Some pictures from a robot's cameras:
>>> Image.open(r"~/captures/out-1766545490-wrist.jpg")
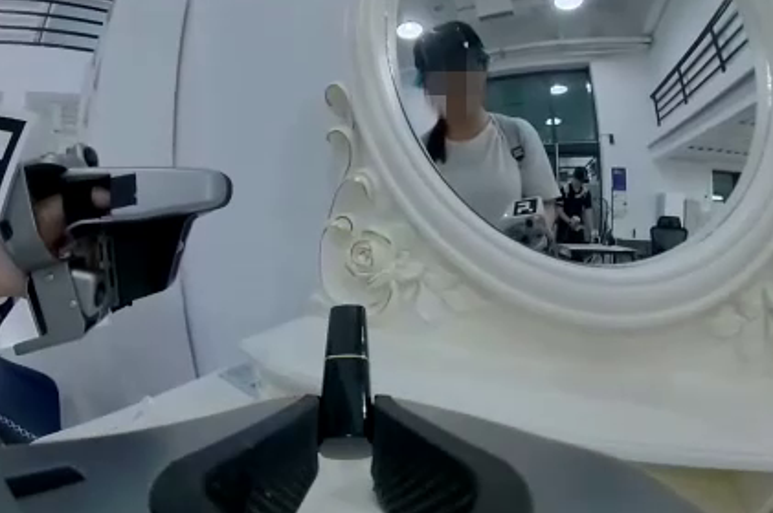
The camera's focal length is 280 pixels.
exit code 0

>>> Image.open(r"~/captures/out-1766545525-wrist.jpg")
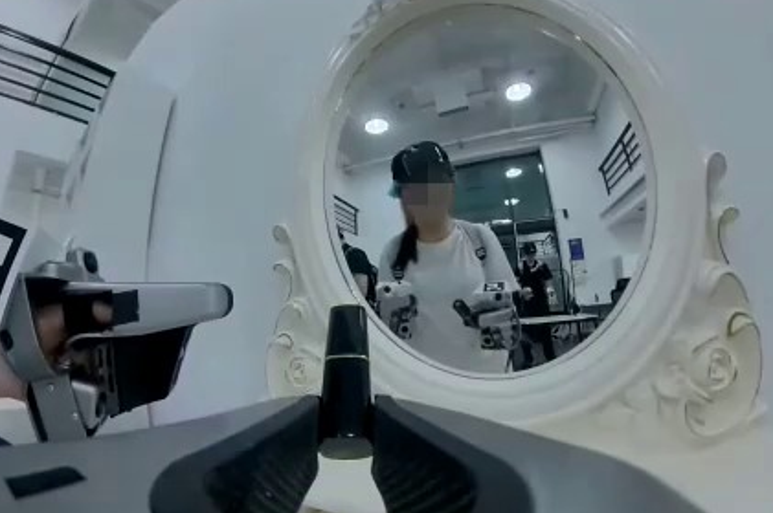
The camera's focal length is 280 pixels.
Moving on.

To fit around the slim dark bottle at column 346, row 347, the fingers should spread 19 millimetres.
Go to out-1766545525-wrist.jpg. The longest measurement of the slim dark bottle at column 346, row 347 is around 70 millimetres.
